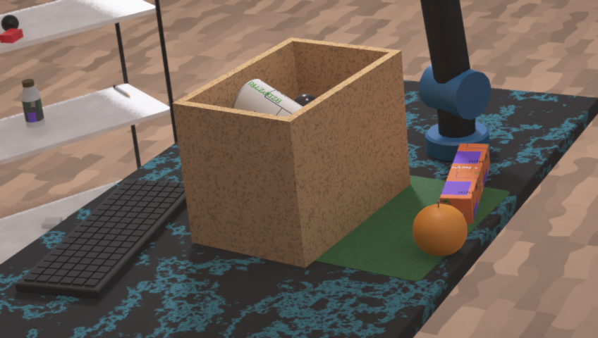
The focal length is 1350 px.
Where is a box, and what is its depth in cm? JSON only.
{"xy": [467, 179], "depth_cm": 200.3}
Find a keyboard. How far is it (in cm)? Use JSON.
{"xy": [106, 240], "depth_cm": 198.7}
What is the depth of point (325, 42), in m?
2.086
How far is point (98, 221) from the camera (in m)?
2.053
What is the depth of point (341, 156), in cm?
192.0
